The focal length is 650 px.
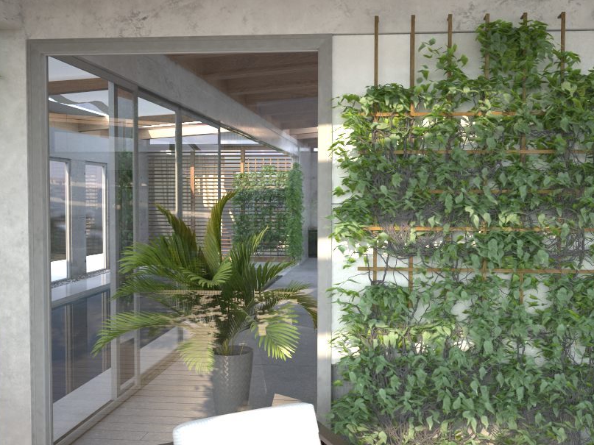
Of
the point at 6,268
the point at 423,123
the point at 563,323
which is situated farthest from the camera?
the point at 6,268

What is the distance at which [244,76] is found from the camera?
3.83 metres

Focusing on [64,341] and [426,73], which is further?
[64,341]

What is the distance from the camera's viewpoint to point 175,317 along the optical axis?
3.95 metres

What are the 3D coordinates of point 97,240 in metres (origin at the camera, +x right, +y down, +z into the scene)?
(-1.20, 0.11, 3.99)

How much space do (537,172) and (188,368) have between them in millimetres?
2308

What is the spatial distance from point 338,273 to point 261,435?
46.4 inches

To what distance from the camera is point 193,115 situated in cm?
388

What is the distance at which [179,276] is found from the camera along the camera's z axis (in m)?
3.93

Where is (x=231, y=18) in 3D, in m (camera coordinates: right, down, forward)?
(-0.38, -1.18, 3.77)

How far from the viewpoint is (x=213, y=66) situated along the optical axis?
3855 mm

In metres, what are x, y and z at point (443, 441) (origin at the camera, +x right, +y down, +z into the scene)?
(0.81, 1.21, 3.58)

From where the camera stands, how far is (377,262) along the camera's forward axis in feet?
12.3

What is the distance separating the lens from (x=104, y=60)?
3.94m

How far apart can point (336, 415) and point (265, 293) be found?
85 cm

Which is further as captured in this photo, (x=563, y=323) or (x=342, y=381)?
(x=342, y=381)

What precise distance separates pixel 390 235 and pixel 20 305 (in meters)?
2.27

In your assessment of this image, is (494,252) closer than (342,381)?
Yes

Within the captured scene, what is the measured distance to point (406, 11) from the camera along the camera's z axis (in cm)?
364

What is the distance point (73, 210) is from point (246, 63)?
1370 mm

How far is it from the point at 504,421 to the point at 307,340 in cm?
119

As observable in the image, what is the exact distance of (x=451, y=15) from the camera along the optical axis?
11.5 feet

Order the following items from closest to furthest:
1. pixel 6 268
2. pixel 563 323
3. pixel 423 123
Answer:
pixel 563 323 → pixel 423 123 → pixel 6 268
